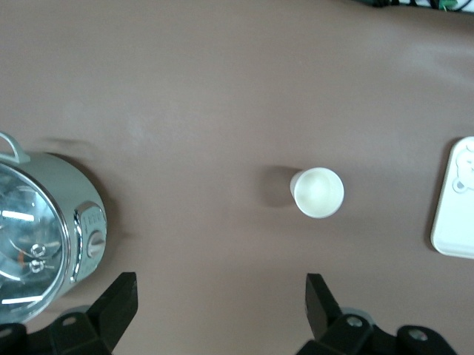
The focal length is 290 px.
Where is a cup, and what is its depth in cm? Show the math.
Position in the image: (316, 188)
Endpoints: (294, 199), (343, 186)
Apparent size = sqrt((343 - 294)**2 + (199 - 186)**2) = 51 px
True size ~ 7.7 cm
Distance from the camera = focal length * true size / apparent size = 290 * 7.7 / 51 = 43.8 cm
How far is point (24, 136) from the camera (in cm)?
50.1
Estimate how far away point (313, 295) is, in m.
0.134
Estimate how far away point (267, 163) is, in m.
0.518
